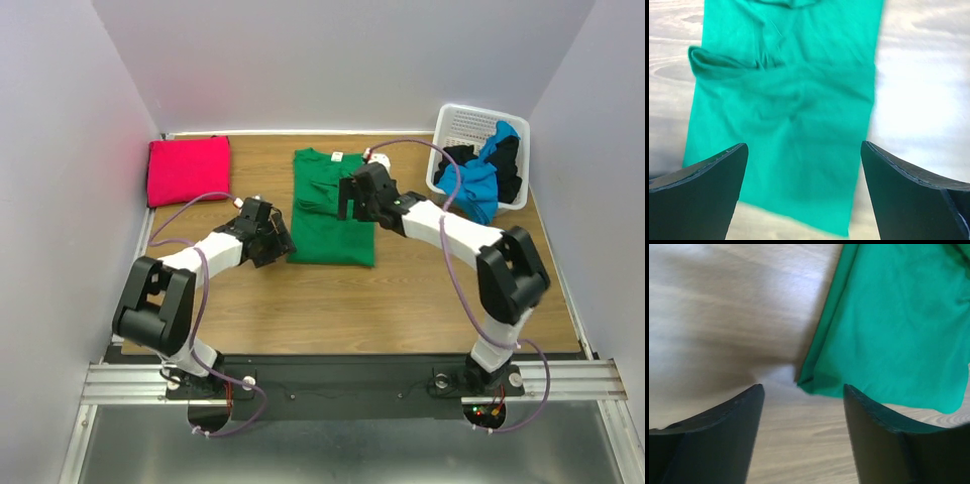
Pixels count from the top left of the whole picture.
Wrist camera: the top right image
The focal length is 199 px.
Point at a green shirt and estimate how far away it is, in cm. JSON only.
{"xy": [794, 100], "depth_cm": 24.0}
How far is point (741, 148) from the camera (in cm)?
13.5
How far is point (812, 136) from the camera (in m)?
0.240
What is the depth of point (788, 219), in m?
0.259
